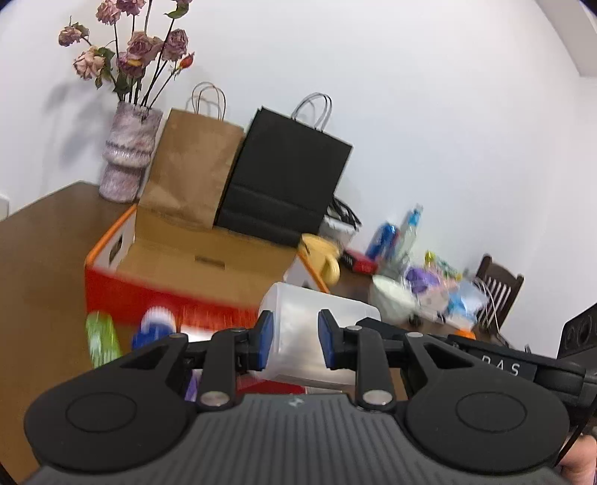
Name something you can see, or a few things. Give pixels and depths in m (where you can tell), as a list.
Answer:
- translucent plastic container [299, 328]
- open cardboard box [194, 257]: 0.490 m
- white bowl [392, 299]: 0.526 m
- wooden table [45, 239]
- brown paper bag [190, 172]: 0.634 m
- black paper bag [284, 175]: 0.653 m

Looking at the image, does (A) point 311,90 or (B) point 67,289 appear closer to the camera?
(B) point 67,289

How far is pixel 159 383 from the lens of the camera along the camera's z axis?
6.1 cm

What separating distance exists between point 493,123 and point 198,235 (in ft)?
3.71

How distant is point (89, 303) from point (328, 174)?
58.3 centimetres

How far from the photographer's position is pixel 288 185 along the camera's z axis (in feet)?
2.18

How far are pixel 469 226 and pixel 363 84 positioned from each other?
70.6cm

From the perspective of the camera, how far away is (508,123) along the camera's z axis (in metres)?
0.84

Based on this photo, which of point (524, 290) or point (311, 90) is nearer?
point (311, 90)

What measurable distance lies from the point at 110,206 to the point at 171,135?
0.23 metres

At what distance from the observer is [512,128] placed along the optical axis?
2.798 feet

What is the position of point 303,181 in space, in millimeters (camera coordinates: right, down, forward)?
(16, -166, 667)

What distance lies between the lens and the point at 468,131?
821mm

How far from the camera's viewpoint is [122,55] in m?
0.38

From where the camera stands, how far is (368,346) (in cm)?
8.9

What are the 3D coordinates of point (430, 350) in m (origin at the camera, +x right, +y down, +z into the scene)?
(0.048, 0.036, 0.087)

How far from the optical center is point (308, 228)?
0.71 metres

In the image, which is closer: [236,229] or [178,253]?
[178,253]
